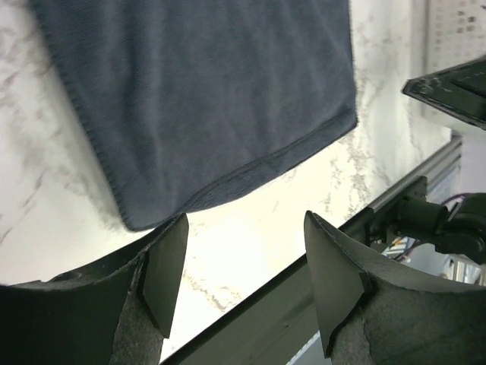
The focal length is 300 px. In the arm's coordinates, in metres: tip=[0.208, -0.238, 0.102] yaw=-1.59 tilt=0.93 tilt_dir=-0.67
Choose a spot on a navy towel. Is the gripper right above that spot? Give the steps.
Navy towel: pixel (201, 99)
Spot straight below the gripper: (171, 193)
Error right in the picture ≈ 0.029 m
Error up in the picture ≈ 0.067 m
Picture right, in the arm's axes = (cos(yaw), sin(yaw)) = (cos(-1.59), sin(-1.59)) = (-0.019, -1.000)
Picture up, in the arm's axes = (-sin(yaw), cos(yaw)) = (1.000, -0.019)
Move = error right × picture right + error up × picture up = 0.029 × (-0.019, -1.000) + 0.067 × (1.000, -0.019) = (0.066, -0.030) m
Goal = tip + move = (0.208, -0.238) + (0.066, -0.030) = (0.274, -0.268) m
Distance to move = √(0.066² + (-0.030)²) = 0.072 m
Lined up (within 0.02 m)? 0.072 ≥ 0.02, so no
